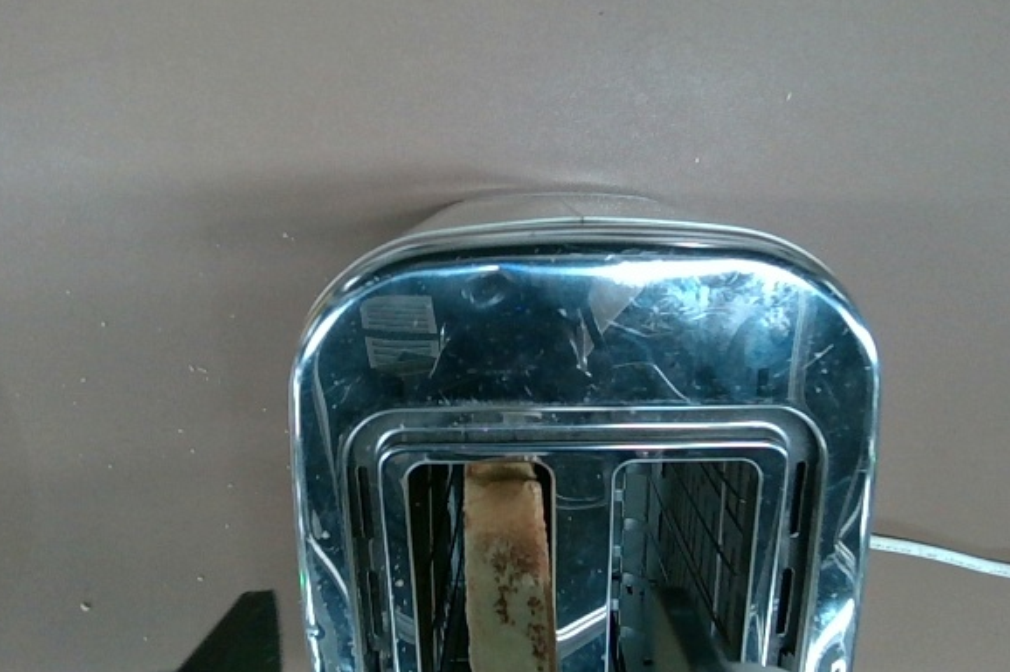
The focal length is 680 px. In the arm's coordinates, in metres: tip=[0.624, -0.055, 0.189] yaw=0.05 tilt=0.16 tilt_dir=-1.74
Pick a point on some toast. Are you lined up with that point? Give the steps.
Toast: at (511, 610)
Spot straight below the gripper: (466, 604)
Gap right in the picture: about 0.011 m
Gap up in the picture: about 0.003 m
Picture right, in the arm's axes = (cos(yaw), sin(yaw)) = (cos(0.05), sin(0.05)) = (0.999, 0.050)
Picture up, in the arm's axes = (-sin(yaw), cos(yaw)) = (-0.050, 0.999)
Move = gap right * picture right + gap up * picture up = 0.011 * (0.999, 0.050) + 0.003 * (-0.050, 0.999) = (0.011, 0.004) m
Goal = tip + move = (0.624, -0.055) + (0.011, 0.004) = (0.635, -0.051) m
Distance to move = sqrt(0.011^2 + 0.004^2) = 0.012 m
Lined up (within 0.02 m)? 0.012 < 0.02, so yes
